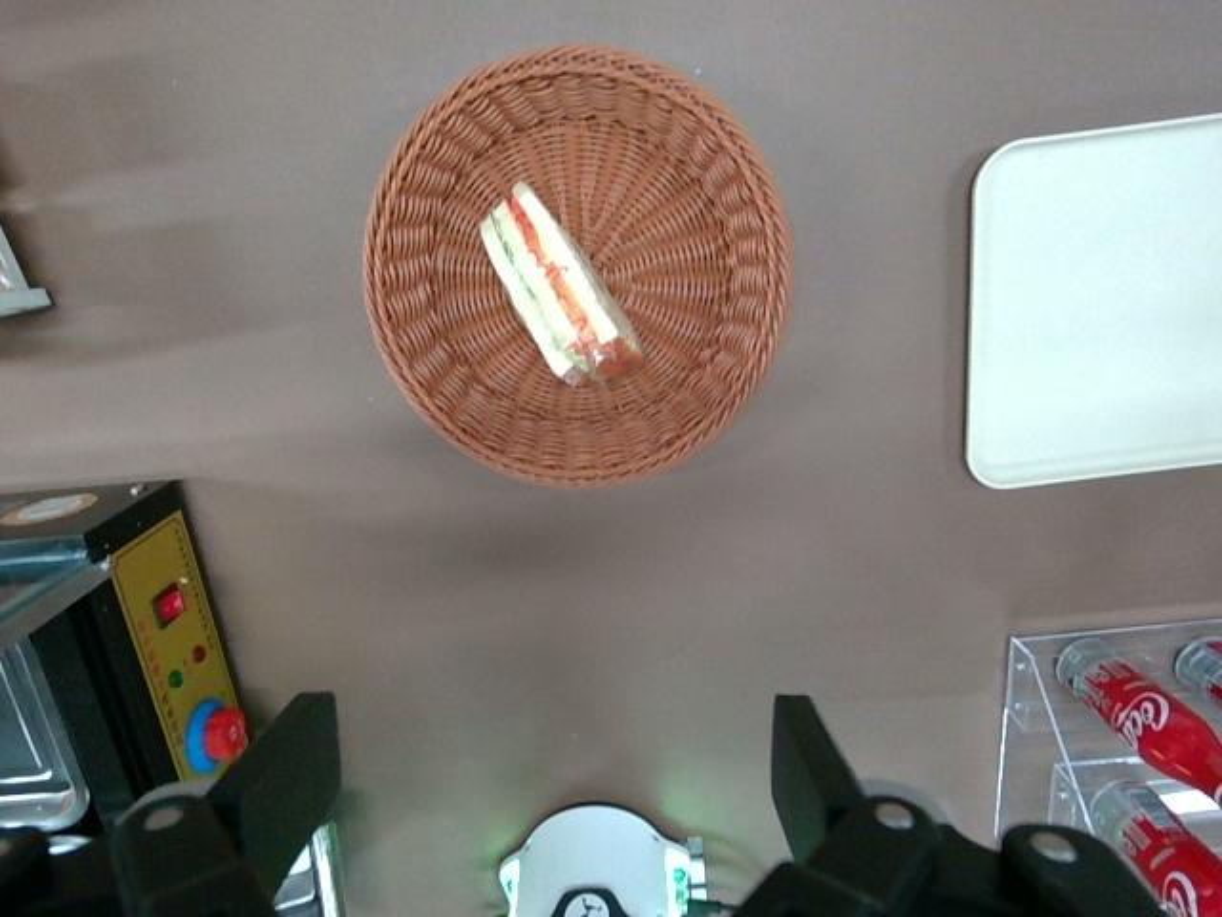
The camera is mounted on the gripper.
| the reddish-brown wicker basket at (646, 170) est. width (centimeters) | 28.8 |
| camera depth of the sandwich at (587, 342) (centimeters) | 44.9 |
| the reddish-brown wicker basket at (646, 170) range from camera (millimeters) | 524 |
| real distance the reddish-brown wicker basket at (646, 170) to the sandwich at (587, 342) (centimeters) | 15.9 |
